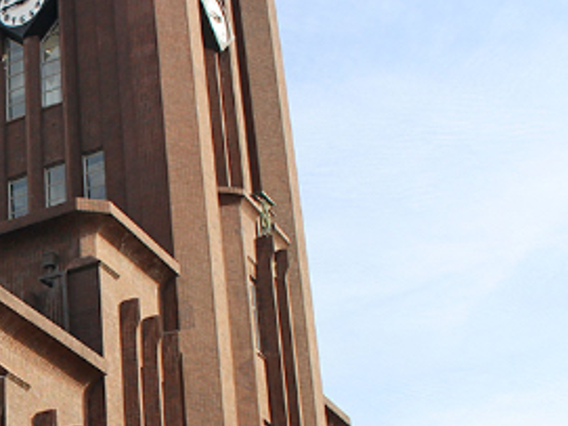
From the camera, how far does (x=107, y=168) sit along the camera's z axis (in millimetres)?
37635

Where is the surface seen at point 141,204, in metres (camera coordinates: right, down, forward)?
(-3.06, -0.17, 36.33)

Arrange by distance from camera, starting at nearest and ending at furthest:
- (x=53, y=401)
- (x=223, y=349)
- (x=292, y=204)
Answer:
(x=53, y=401) < (x=223, y=349) < (x=292, y=204)

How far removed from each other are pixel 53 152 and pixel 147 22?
3.69 m

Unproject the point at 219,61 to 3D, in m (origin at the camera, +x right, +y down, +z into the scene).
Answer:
(-1.61, -3.72, 41.93)

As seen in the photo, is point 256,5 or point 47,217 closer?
point 47,217

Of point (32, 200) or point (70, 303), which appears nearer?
point (70, 303)

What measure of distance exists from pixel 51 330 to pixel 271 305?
9753 mm

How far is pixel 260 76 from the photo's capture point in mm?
43281

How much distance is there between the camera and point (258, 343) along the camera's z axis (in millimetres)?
37155

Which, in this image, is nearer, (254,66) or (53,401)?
(53,401)

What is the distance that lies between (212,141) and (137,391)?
30.3 ft

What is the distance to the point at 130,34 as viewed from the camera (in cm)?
3878

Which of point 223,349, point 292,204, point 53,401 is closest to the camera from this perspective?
point 53,401

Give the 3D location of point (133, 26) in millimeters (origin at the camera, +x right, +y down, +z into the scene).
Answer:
(-3444, -4242, 38848)

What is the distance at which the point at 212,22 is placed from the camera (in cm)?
4189

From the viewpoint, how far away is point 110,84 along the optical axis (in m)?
38.7

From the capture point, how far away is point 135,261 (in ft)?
110

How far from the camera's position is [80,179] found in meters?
38.3

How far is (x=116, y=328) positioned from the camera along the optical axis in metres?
31.7

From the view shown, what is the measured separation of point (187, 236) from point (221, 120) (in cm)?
573

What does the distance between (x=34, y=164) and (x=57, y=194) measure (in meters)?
0.99

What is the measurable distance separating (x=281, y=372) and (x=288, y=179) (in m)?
6.41
